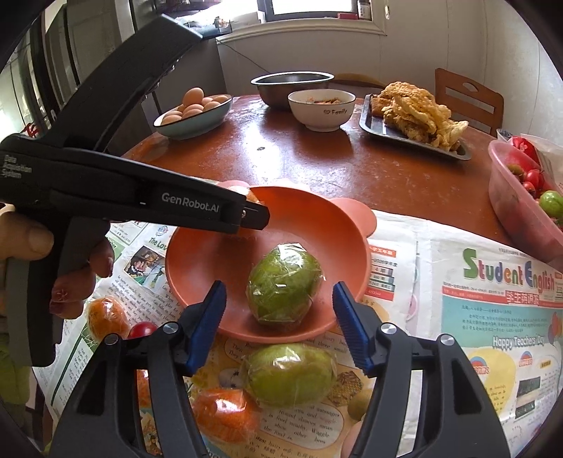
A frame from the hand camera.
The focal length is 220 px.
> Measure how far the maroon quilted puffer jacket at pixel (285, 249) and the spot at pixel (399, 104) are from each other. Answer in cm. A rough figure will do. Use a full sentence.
I don't see the maroon quilted puffer jacket anywhere in the frame.
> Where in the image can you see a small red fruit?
(140, 329)
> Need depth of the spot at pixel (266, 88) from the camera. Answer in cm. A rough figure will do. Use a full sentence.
In camera coordinates, the spot at pixel (266, 88) has a depth of 38 cm.
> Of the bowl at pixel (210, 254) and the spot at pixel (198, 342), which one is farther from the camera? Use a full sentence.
Of the spot at pixel (198, 342) and the bowl at pixel (210, 254), the one farther from the camera is the bowl at pixel (210, 254).
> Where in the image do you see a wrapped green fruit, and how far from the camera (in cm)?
(281, 288), 12 cm
